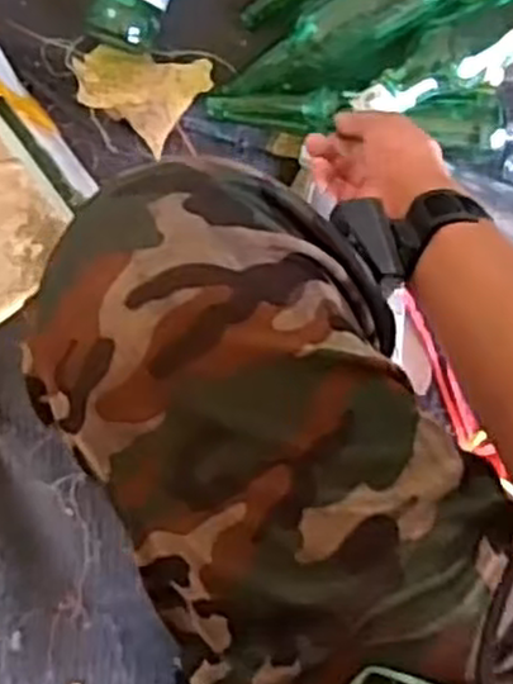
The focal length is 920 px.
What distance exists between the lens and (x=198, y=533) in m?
0.358

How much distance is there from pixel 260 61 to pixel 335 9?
0.086 metres

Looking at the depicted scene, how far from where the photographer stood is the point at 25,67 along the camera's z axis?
0.808 meters

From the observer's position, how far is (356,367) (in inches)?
14.14

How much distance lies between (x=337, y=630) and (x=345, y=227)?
0.955ft

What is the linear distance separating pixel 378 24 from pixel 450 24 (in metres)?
0.061

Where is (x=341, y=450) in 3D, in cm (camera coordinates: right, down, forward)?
(3.1, 3.7, 34.6)

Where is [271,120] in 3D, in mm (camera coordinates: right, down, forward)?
(14, -200, 806)

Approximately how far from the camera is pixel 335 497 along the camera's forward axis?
0.349 m

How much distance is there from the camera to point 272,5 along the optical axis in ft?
2.588

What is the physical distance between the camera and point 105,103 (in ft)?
2.564

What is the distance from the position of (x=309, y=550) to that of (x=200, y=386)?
0.237 ft

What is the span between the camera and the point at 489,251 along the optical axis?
0.517 m

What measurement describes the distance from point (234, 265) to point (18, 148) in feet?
1.042

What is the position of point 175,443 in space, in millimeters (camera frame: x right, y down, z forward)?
(-29, 35, 342)

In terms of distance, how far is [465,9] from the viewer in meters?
0.734

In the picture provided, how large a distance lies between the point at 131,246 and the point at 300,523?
0.388ft

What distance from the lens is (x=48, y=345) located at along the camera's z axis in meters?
0.350
